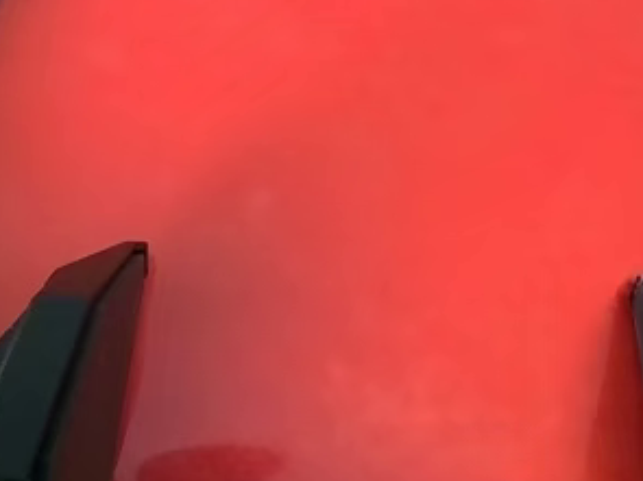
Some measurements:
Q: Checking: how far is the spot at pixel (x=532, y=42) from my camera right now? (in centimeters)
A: About 15.0 cm.
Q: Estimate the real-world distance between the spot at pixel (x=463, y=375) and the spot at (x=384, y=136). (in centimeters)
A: About 4.1 cm.
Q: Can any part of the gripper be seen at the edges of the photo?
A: Yes, on both sides.
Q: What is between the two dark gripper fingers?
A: Only the plain background surface
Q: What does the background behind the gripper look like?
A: It is a plain, smooth-looking red surface with soft shading that fills most of the view.
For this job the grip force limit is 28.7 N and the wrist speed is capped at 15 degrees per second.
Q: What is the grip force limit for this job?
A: The grip force limit is 28.7 N.
